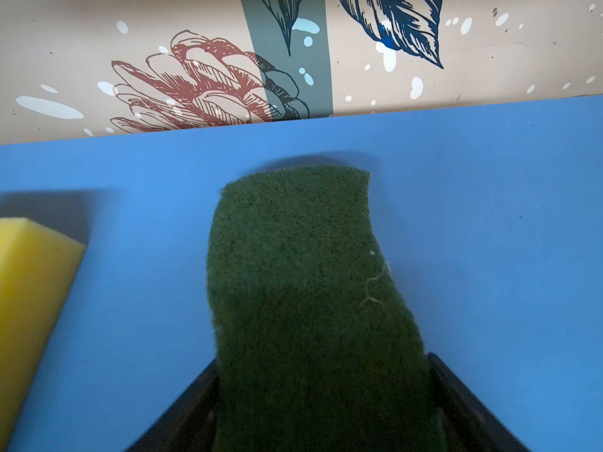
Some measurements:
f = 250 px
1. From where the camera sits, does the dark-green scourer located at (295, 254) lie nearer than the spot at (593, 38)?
Yes
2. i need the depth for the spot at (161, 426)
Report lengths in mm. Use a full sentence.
In camera coordinates, the spot at (161, 426) has a depth of 67 mm.
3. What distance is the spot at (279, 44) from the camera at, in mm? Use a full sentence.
The z-distance from the camera to the spot at (279, 44) is 287 mm.
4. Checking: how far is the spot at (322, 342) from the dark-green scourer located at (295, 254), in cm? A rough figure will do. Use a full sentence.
The dark-green scourer located at (295, 254) lies at a distance from the spot at (322, 342) of about 3 cm.
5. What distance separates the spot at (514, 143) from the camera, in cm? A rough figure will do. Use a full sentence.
From the viewpoint of this photo, the spot at (514, 143) is 13 cm away.
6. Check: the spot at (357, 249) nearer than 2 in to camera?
No
